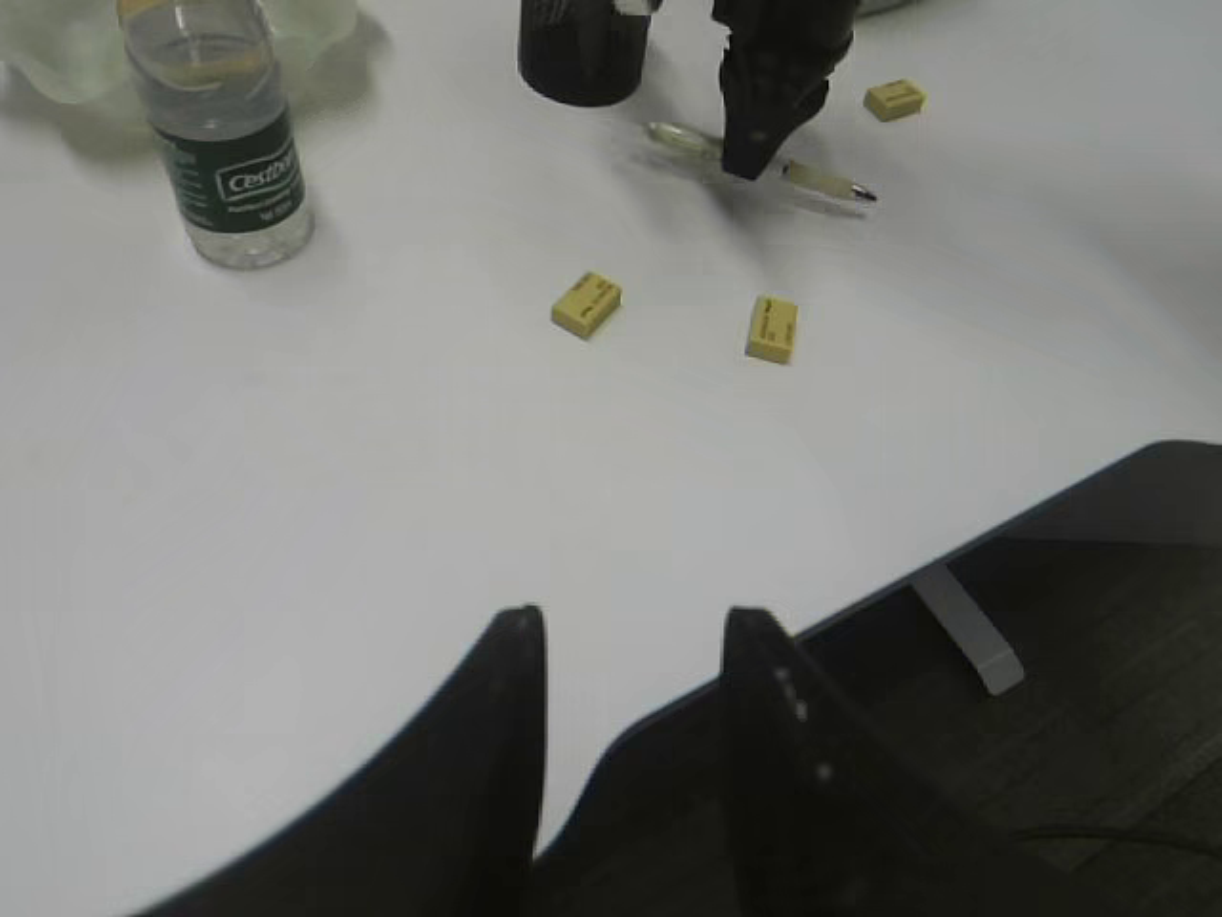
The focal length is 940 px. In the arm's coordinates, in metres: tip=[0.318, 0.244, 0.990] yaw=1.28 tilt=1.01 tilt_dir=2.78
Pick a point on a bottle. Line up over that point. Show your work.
Bottle: at (201, 58)
Where the gripper would land: below the picture
Gap right in the picture ≈ -0.156 m
Gap up in the picture ≈ 0.297 m
Picture right, in the arm's axes = (cos(yaw), sin(yaw)) = (cos(1.28), sin(1.28)) = (0.287, 0.958)
Picture up, in the arm's axes = (-sin(yaw), cos(yaw)) = (-0.958, 0.287)
Move = gap right × picture right + gap up × picture up = -0.156 × (0.287, 0.958) + 0.297 × (-0.958, 0.287) = (-0.329, -0.064) m
Target = tip + move = (0.318, 0.244) + (-0.329, -0.064) = (-0.011, 0.180) m
Distance to move = √((-0.329)² + (-0.064)²) = 0.335 m
Lined up already (within 0.02 m)? 0.335 ≥ 0.02, so no
